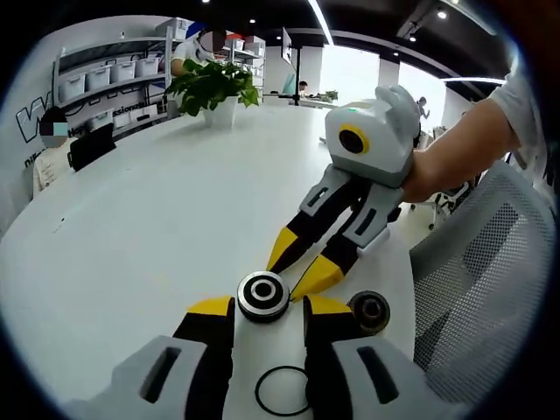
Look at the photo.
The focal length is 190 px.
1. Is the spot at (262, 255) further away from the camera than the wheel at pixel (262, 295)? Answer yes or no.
Yes
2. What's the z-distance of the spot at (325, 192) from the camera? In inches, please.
7.0 inches
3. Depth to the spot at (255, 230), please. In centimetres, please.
21.9 centimetres
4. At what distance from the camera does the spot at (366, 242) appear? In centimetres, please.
13.0 centimetres
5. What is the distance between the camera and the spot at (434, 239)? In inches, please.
6.9 inches
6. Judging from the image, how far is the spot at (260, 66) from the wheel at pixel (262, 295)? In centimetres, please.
483.5 centimetres
